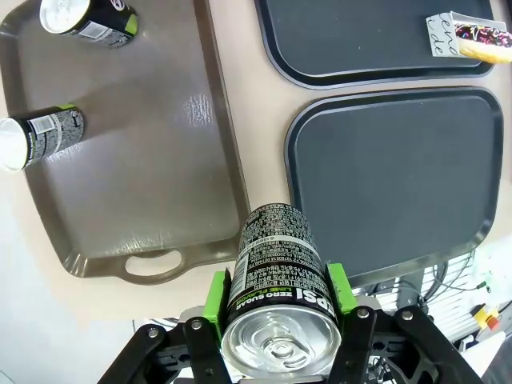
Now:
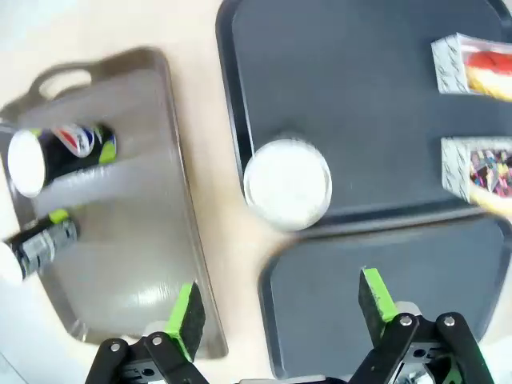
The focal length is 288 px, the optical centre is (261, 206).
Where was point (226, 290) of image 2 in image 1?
[249, 164]
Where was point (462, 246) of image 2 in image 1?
[458, 112]
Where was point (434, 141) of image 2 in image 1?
[419, 17]
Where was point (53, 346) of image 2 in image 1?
[46, 301]
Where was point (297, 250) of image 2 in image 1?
[317, 111]
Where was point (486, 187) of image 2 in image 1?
[471, 37]
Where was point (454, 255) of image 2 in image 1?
[453, 121]
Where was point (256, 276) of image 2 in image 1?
[279, 144]
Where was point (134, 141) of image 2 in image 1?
[155, 18]
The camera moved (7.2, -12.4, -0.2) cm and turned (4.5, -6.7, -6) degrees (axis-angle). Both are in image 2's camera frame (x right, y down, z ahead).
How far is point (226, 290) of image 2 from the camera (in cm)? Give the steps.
Match in image 1: (249, 164)
Lens distortion: small
With the camera's turn undone = (249, 164) rotated by (-4.5, 6.7, 6) degrees = (286, 188)
Parallax in y = 188 - 290 = -102 px
Pixels from centre = 188 - 206 = -18 px
Depth = (focal length * move down - pixels from centre * move ahead) / parallax = (288 * (-12.4) - (-18) * (-0.2)) / (-102) = (-3571.2 - 3.6) / (-102) = -3574.8 / (-102) = 35.0 cm
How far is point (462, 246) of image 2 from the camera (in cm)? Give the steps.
Match in image 1: (458, 112)
Lens distortion: too large to triangulate
Estimated depth: about 29.8 cm
